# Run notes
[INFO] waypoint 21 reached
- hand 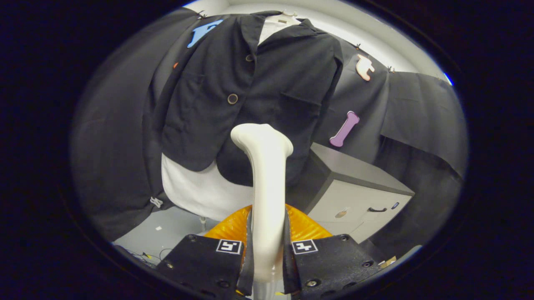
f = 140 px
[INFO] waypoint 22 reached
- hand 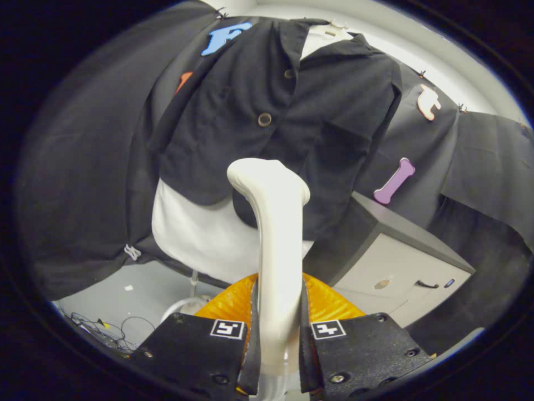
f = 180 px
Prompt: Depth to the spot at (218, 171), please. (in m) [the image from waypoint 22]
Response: About 0.286 m

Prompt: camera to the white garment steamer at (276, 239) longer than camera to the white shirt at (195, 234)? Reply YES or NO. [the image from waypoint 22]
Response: NO

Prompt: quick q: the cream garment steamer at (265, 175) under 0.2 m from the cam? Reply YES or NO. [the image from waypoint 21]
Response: YES

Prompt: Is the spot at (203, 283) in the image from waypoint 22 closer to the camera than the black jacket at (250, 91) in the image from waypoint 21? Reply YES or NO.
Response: NO

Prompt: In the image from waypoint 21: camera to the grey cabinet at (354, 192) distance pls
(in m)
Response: About 0.255 m

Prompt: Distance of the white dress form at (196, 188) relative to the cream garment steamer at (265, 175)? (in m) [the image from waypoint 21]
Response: About 0.237 m

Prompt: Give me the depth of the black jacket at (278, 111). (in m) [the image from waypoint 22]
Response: About 0.265 m

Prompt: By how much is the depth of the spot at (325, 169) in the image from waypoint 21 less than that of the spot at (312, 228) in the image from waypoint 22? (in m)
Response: 0.058 m

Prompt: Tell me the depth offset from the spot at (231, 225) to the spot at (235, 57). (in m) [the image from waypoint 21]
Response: About 0.127 m

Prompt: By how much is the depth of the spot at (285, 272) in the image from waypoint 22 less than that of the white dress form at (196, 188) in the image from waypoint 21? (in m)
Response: 0.169 m

